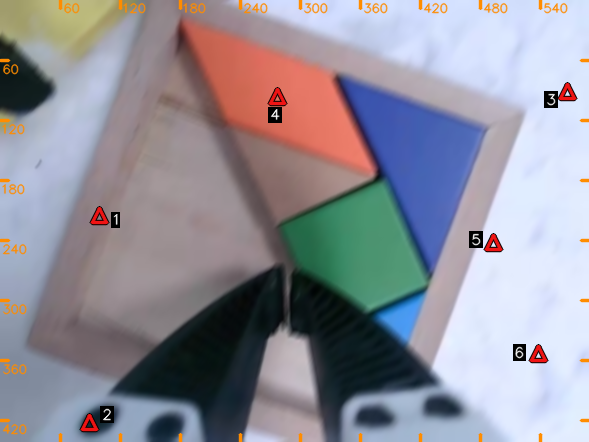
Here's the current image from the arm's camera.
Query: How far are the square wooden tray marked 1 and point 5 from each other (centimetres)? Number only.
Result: 12.6
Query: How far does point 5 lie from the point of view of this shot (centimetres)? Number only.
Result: 13.7
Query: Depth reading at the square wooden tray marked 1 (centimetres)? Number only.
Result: 13.3
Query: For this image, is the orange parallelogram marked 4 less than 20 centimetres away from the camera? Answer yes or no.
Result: yes
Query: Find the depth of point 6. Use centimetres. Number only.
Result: 13.8
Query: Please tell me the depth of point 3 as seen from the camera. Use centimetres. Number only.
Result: 13.5
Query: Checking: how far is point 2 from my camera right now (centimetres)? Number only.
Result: 7.2
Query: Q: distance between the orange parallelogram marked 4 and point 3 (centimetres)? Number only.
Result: 9.3
